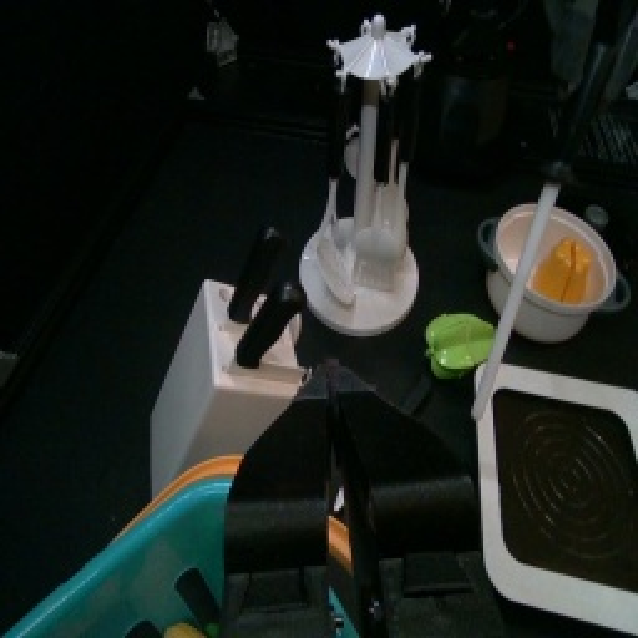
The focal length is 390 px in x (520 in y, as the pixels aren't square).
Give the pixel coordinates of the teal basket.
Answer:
(100,589)

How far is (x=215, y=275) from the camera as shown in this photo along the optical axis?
0.49 meters

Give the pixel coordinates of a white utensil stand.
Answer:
(370, 225)
